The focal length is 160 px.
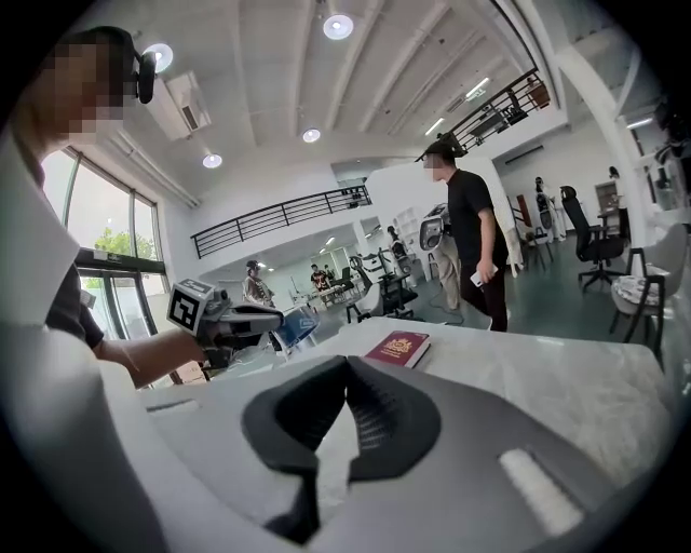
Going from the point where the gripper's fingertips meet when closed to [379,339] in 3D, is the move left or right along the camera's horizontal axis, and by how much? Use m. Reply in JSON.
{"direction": "right", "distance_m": 0.159}

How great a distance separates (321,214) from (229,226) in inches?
121.39

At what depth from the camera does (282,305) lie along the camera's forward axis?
2293mm

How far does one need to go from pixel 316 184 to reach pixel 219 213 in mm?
3464

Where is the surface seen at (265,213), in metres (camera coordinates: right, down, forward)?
(-2.640, -2.024, 4.811)

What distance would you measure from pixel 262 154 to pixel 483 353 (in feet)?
23.473

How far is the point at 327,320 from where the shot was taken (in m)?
4.049

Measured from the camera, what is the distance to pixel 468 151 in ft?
11.358

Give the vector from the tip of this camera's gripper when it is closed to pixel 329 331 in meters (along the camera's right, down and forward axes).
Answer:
(-0.328, 1.108, 3.165)

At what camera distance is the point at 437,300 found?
265.3 centimetres

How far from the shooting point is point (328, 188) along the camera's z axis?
545.7cm

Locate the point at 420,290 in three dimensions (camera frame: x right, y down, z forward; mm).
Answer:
(1721, 341, 3557)

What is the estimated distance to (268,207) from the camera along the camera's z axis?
480.9 cm

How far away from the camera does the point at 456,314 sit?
6.492 ft

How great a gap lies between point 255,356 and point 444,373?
3.636 metres

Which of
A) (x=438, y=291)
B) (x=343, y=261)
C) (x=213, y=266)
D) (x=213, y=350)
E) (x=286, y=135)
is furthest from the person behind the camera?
(x=343, y=261)

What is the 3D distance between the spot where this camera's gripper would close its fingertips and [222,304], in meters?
0.264

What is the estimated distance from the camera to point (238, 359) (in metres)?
3.018

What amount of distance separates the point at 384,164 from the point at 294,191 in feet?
15.557

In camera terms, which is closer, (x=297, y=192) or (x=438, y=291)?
(x=438, y=291)

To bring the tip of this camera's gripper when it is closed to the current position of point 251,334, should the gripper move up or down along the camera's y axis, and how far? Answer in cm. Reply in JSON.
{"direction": "down", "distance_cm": 4.7}

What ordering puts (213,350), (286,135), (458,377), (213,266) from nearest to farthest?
(213,350), (458,377), (213,266), (286,135)

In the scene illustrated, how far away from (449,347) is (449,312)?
6.728 ft

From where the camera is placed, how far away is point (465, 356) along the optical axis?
387 millimetres

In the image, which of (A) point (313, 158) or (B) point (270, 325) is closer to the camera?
(B) point (270, 325)

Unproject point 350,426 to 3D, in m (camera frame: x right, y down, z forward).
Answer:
(0.011, 0.369, 0.313)

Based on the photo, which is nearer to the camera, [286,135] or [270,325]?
[270,325]
